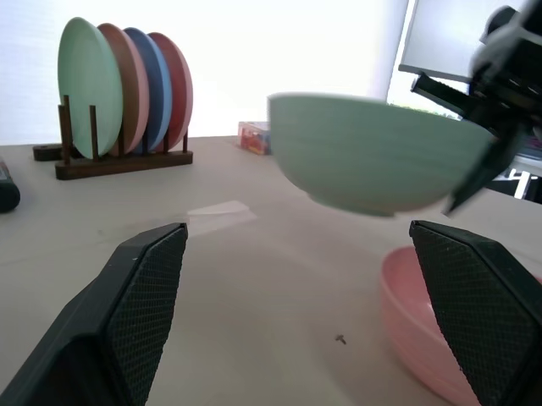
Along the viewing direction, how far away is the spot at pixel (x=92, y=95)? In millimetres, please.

It's roughly 475 mm from the lens.

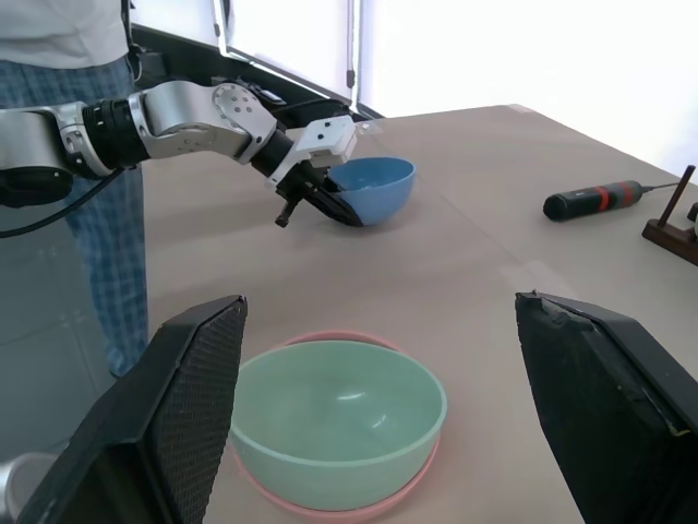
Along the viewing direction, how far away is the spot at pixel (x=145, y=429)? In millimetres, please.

It's roughly 56 mm from the lens.

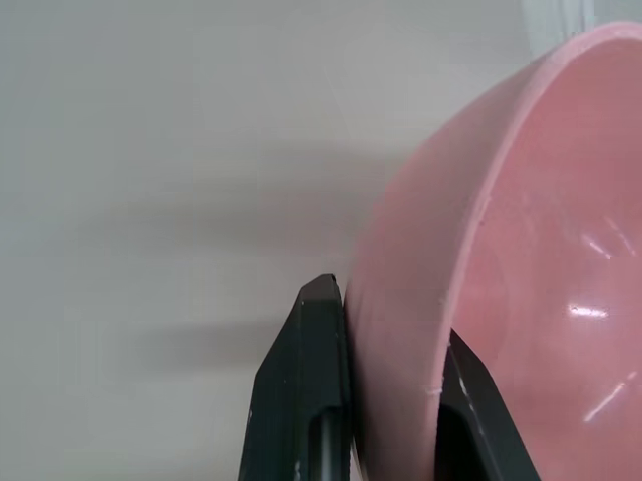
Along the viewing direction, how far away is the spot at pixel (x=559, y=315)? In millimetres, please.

It's roughly 154 mm from the lens.

